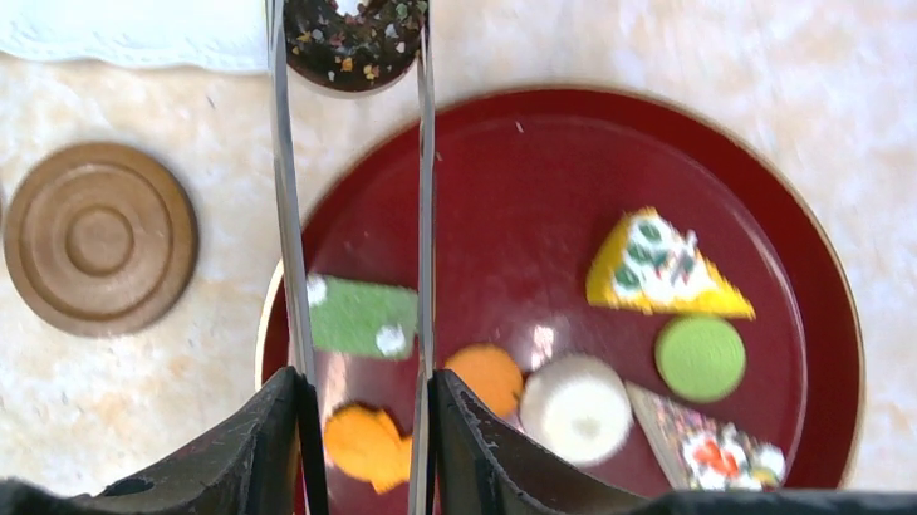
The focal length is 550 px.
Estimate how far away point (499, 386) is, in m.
0.291
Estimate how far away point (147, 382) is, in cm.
31.2
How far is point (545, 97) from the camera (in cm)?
27.7
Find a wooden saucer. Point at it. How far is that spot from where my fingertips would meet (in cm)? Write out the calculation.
Where the fingertips would meet: at (370, 380), depth ≈ 14.9 cm
Wooden saucer: at (101, 233), depth ≈ 30.5 cm
Forward = object depth − fingertip depth = 30.5 − 14.9 = 15.6 cm
Right of the fingertips ≈ -15.6 cm
Down from the fingertips ≈ -6.1 cm
Distance = √(forward² + right² + down²) = √(15.6² + (-15.6)² + (-6.1)²) = 22.9 cm
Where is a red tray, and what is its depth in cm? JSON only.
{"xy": [559, 157], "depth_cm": 29.2}
